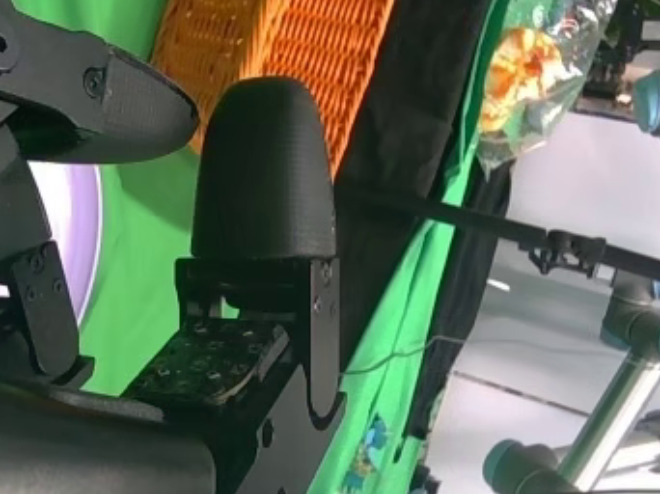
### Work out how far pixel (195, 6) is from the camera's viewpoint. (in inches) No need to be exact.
17 in, roughly.

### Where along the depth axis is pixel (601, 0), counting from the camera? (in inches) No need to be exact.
Close to 42 in.

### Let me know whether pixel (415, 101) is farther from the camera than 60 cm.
yes

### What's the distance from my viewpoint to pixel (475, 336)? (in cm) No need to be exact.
That's 182 cm.

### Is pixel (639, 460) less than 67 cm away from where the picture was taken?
no

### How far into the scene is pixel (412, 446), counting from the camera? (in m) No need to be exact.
Pixel (412, 446) sits about 1.37 m away.

